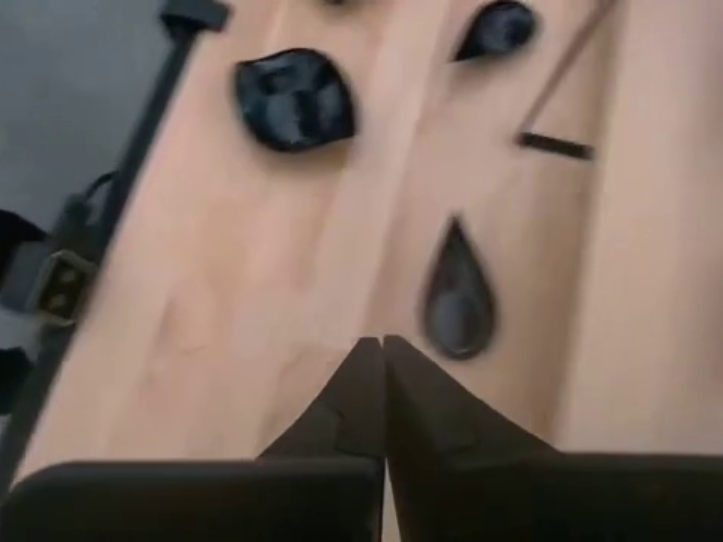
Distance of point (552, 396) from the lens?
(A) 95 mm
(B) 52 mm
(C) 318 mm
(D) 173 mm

C

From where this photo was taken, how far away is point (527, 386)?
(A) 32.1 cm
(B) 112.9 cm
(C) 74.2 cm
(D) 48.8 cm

A

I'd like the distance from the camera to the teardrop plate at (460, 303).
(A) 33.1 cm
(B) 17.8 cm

A

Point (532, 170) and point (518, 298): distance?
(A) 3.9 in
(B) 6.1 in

A

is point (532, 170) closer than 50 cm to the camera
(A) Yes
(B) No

A

